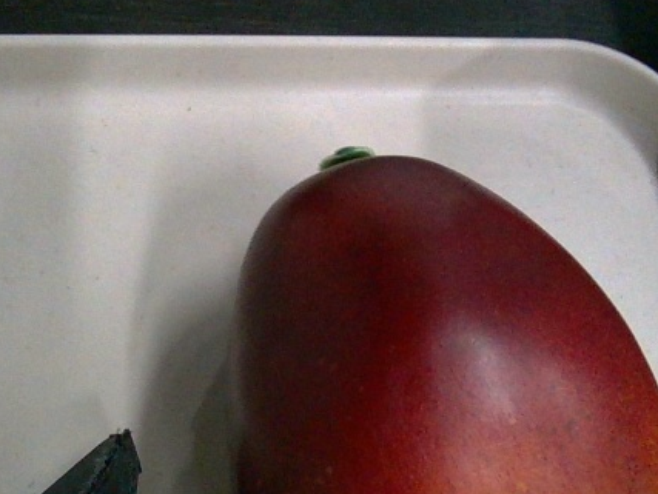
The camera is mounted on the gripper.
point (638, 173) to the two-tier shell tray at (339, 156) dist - Not found.
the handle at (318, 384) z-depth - Can't see any handle.
beige tray pixel - (8, 225)
the mango at (461, 427) / point (207, 160) distance - 92 millimeters.
distance between point (375, 425) and point (500, 485) - 15 millimeters.
point (649, 287) vs point (298, 19) nearer camera - Point (649, 287).
